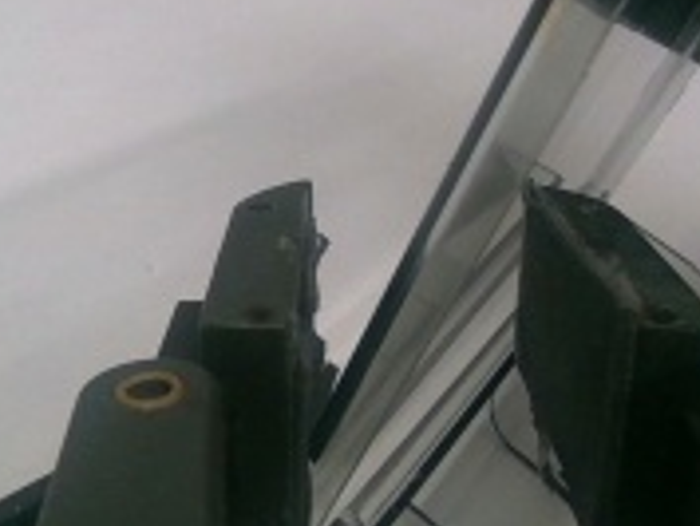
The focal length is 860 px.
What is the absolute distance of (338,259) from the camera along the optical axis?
260 millimetres

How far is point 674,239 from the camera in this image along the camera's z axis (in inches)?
13.75

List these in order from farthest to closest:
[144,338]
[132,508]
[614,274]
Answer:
1. [144,338]
2. [614,274]
3. [132,508]

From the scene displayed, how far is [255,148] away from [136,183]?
0.049m

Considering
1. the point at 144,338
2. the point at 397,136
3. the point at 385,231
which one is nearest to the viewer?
the point at 144,338

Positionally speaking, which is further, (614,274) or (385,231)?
(385,231)

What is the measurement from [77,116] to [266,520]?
0.206m

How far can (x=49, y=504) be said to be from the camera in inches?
2.36

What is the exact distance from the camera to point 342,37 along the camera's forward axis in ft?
1.201

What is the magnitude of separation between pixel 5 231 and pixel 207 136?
0.268 ft

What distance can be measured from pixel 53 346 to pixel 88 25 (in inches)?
5.73

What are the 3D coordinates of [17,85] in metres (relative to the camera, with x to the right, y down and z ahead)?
(-0.102, -0.055, 0.261)

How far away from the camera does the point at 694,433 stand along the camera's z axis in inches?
3.03

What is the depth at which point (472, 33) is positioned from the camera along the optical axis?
41.9cm

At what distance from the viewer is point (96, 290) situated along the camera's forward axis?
216 mm

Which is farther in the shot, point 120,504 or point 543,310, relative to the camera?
point 543,310

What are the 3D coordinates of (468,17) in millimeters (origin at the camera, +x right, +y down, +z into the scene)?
(59, -124, 431)

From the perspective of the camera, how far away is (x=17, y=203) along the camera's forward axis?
0.744 ft

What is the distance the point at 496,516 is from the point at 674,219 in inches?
7.70

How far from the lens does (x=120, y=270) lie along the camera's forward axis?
22.3 centimetres

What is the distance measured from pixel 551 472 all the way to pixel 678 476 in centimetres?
15.6

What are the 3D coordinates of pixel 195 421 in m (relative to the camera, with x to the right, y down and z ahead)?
(-0.012, 0.013, 0.069)
